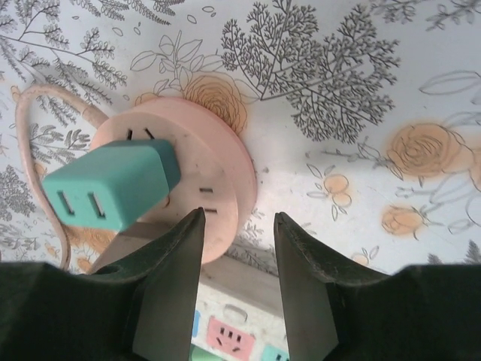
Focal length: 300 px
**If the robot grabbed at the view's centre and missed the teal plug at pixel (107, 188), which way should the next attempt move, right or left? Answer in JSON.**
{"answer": "left"}

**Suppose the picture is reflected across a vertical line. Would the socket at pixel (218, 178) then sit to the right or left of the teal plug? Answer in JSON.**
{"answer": "left"}

